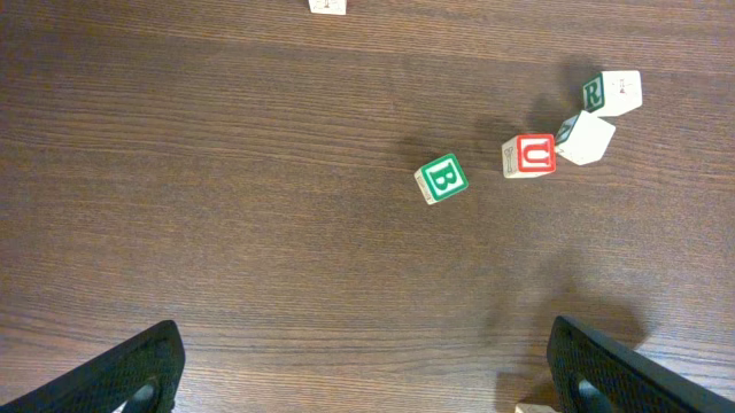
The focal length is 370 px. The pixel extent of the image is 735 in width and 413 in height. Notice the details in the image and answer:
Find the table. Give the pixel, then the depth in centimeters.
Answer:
(207, 172), 31.9 centimeters

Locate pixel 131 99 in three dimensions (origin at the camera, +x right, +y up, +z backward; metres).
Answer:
(-0.207, 0.095, -0.323)

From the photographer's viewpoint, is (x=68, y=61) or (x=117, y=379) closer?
(x=117, y=379)

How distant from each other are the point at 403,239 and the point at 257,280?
128mm

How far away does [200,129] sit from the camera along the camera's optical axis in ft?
1.056

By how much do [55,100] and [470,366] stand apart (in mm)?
424

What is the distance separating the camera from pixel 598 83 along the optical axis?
0.993 feet

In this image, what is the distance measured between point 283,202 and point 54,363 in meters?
0.229

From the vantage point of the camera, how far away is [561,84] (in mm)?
332

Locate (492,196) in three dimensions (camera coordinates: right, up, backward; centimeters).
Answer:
(10.7, 0.9, -32.3)

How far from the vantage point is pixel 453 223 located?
1.051ft

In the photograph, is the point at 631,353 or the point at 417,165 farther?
the point at 417,165

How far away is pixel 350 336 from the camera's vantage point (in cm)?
31.1

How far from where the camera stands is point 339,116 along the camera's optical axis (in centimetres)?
32.5

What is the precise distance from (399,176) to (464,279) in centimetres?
10.4

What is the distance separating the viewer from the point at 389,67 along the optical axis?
32.9cm

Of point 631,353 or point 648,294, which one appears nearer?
point 631,353

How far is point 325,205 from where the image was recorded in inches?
12.57
